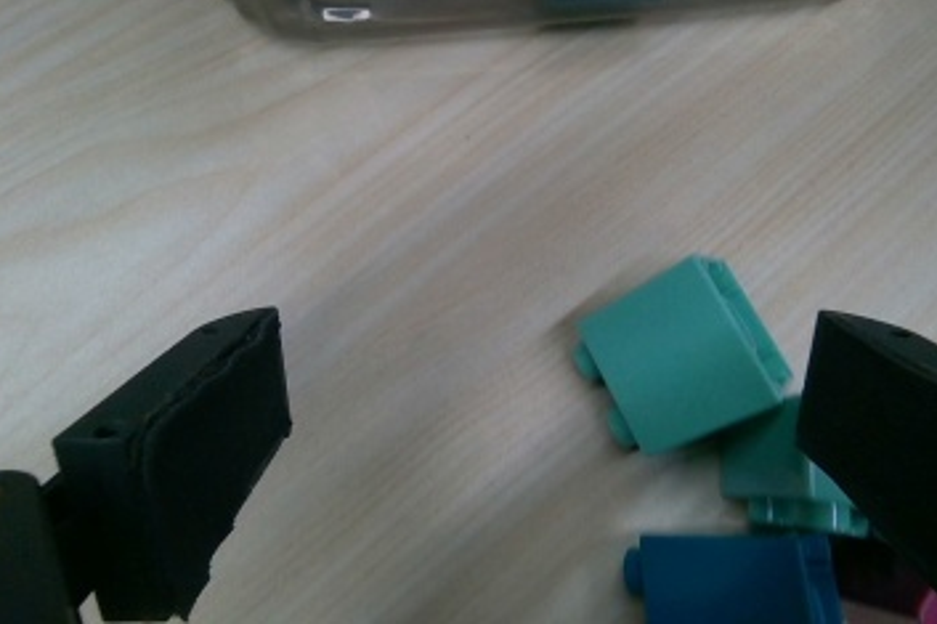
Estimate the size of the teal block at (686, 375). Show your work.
Actual span: about 3.1 cm
Edge pixels: (637, 287), (716, 428)
Span in pixels = sqrt((716 - 637)^2 + (428 - 287)^2) = 162 px
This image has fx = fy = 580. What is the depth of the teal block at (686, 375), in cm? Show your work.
Distance = focal length * actual span / span in pixels = 580 * 3.1 / 162 = 11.1 cm
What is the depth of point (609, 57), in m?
0.163
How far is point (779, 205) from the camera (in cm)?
15.4
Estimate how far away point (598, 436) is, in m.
0.131
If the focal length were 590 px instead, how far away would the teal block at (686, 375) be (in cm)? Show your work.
Distance = focal length * actual span / span in pixels = 590 * 3.1 / 162 = 11.3 cm
